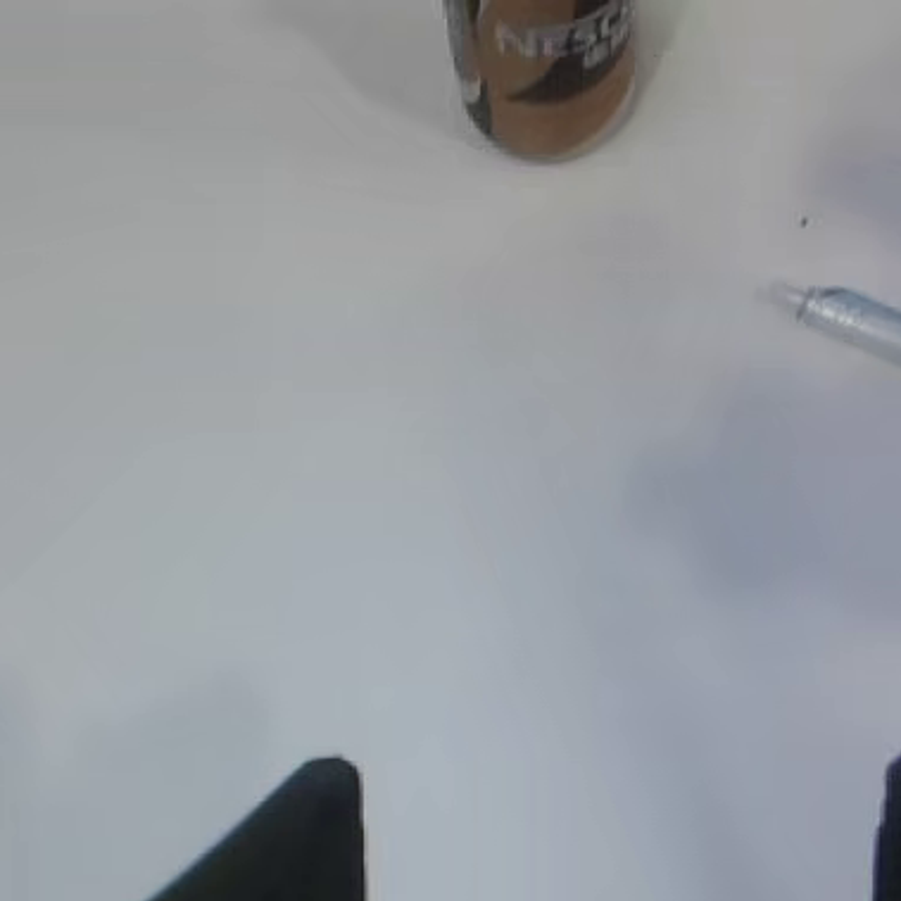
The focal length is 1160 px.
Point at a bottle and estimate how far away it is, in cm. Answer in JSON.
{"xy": [545, 65], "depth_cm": 33.4}
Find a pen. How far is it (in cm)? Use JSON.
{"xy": [873, 326], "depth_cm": 36.1}
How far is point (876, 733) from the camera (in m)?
0.336
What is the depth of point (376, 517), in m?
0.353
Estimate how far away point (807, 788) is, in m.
0.332
